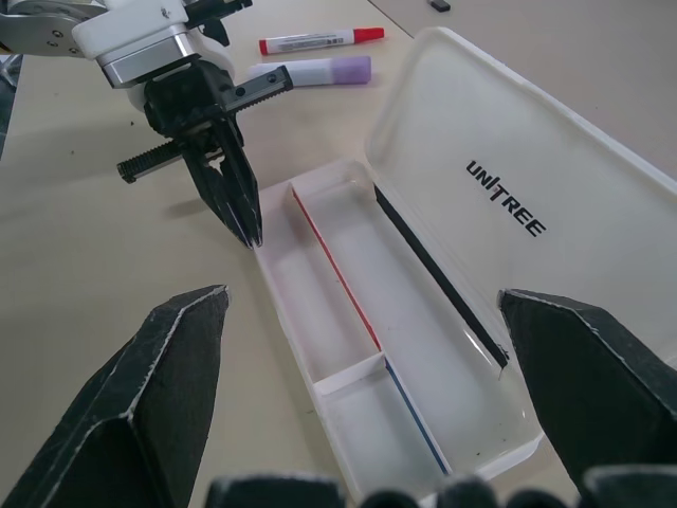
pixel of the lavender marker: (x=314, y=72)
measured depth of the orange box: Not in this picture
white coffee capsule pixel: No white coffee capsule in this image
